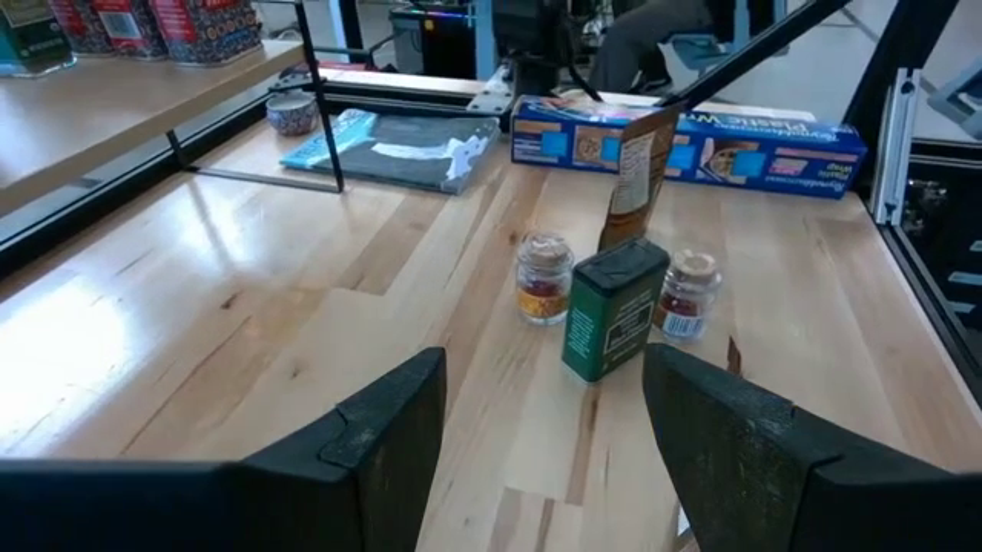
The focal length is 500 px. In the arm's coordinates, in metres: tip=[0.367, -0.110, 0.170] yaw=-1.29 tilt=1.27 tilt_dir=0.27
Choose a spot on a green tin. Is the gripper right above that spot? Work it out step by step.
Green tin: at (616, 313)
Spot straight below the gripper: below the image
Gap right in the image ~ 0.063 m
Gap up in the image ~ 0.144 m
Image right, in the arm's axes = (cos(yaw), sin(yaw)) = (cos(-1.29), sin(-1.29)) = (0.277, -0.961)
Image up, in the arm's axes = (-sin(yaw), cos(yaw)) = (0.961, 0.277)
Move = gap right * image right + gap up * image up = 0.063 * (0.277, -0.961) + 0.144 * (0.961, 0.277) = (0.156, -0.021) m
New position = tip + move = (0.367, -0.110) + (0.156, -0.021) = (0.523, -0.131) m
Length of the move = sqrt(0.156**2 + (-0.021)**2) = 0.157 m
Lined up (within 0.02 m)? 0.157 >= 0.02, so no
